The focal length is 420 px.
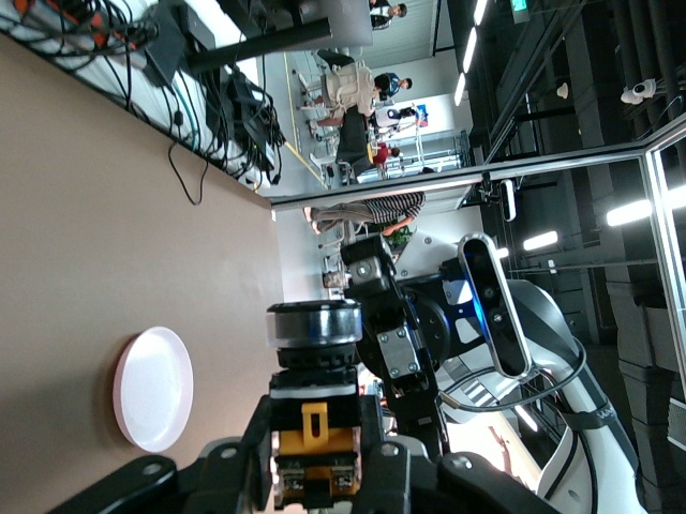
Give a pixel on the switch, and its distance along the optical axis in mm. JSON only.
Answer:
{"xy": [315, 428], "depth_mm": 136}

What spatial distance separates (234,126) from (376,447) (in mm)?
1094

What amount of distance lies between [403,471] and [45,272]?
1.789 ft

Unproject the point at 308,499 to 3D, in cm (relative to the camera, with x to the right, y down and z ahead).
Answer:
(-1.2, 7.7, 13.3)

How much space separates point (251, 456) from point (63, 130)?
2.002 ft

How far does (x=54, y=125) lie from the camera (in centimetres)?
54.1

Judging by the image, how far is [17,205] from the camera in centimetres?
47.2

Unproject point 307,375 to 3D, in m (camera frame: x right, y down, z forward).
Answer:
(-0.014, 0.039, 0.144)

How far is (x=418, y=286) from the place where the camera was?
1.040 feet

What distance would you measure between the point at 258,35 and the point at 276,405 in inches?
38.05

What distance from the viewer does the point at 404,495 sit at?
91mm

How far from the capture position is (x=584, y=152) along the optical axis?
1228 mm

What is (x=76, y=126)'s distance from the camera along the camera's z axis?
58.0 cm

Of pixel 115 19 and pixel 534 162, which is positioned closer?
pixel 115 19

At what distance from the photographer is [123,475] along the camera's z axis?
0.107 metres

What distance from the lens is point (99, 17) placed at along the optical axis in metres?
0.615

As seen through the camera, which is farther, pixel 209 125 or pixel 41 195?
pixel 209 125
